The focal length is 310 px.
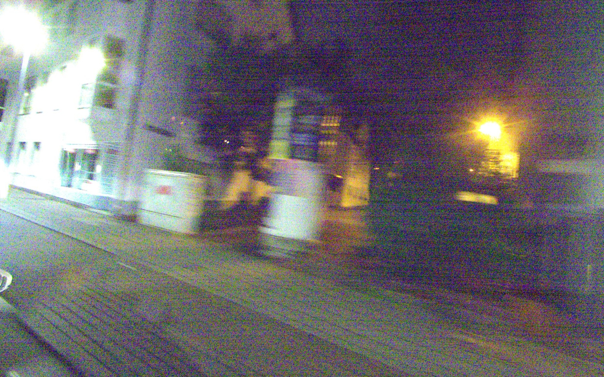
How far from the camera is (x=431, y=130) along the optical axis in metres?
5.45

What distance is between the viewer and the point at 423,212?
5113 millimetres

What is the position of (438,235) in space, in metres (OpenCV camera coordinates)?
(2.12, 0.58, 4.87)

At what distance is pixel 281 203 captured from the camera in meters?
7.55

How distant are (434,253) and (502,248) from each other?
1433 millimetres

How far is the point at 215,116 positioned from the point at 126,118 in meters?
2.85

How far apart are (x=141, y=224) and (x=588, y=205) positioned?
1029cm

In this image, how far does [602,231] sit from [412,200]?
2.38 metres

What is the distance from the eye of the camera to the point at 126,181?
9848mm

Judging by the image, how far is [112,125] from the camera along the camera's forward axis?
416 inches

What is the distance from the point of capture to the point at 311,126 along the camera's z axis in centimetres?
756

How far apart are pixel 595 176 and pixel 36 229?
35.3 feet

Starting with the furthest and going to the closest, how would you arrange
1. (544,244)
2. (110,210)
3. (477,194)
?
(110,210)
(544,244)
(477,194)

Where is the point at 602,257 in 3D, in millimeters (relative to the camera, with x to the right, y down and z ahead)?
(3623, 705, 3754)

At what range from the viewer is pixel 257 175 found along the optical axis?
45.1 feet

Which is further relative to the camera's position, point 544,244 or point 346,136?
point 346,136

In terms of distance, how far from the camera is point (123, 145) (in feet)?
33.3

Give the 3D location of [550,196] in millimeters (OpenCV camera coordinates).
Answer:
(5284, -19, 6633)

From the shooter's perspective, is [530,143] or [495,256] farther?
[530,143]

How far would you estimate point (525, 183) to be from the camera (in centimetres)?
924

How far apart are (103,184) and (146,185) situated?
111 inches

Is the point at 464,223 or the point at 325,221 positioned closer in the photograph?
the point at 464,223

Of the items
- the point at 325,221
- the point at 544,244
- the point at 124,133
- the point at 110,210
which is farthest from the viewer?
the point at 325,221
